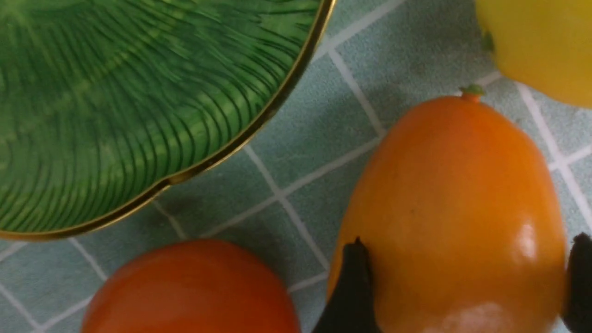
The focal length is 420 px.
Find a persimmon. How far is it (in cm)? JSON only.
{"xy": [190, 292], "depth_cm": 13.8}
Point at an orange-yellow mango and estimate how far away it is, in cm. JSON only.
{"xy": [453, 208], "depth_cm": 10.6}
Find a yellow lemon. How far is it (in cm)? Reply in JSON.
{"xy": [541, 42], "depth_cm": 10.2}
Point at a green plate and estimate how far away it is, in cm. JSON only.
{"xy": [116, 106], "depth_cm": 16.7}
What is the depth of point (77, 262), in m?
0.205
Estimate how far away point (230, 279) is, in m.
0.143
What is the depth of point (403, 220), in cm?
11.0
